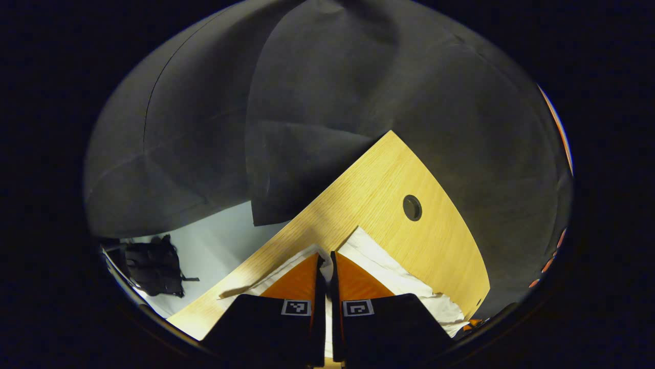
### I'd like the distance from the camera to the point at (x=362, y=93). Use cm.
27.5

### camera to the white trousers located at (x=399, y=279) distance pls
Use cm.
23.1

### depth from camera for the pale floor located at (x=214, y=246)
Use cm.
73.2

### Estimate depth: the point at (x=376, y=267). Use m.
0.228

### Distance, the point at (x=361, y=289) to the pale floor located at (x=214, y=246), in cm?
99.7

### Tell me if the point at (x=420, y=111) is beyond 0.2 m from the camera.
Yes.

